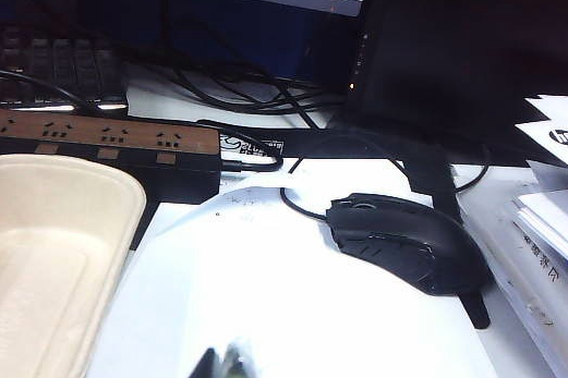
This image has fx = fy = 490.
[request] By how much, and which way, is the power strip seen at (87, 142) off to the side of the gripper? No need to be exact. Tell me briefly.
[reply] Something like 13 centimetres left.
[request] Does the end effector need a leftward or rightward shift to align with the black mouse seen at (408, 242)? Tell me briefly.
[reply] Right.
[request] How far ahead of the fingertips is the black mouse seen at (408, 242), measured along the gripper's pointing direction? No need to be exact. Tell me briefly.
[reply] Roughly 20 centimetres ahead of the tips.
